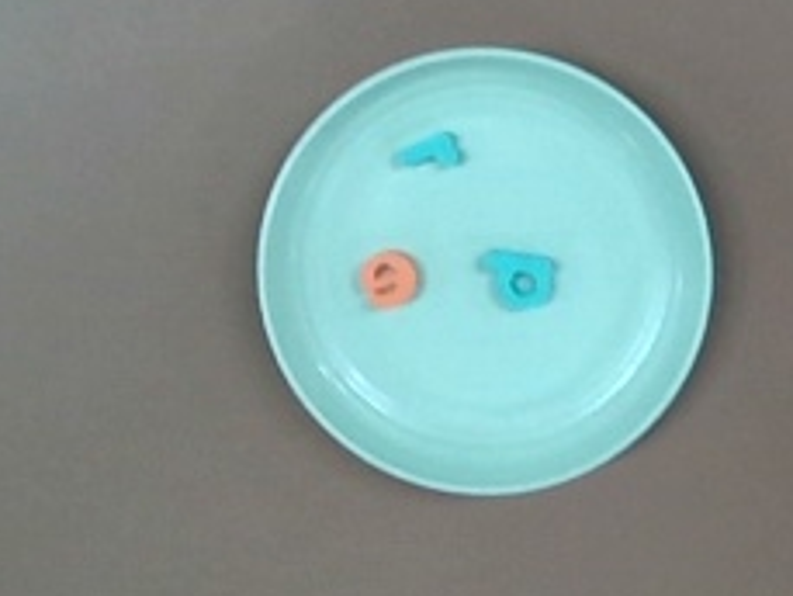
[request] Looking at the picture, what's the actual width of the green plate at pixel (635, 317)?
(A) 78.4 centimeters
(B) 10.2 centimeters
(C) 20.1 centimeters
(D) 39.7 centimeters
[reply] (C)
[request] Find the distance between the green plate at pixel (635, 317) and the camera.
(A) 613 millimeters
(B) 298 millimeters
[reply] (A)
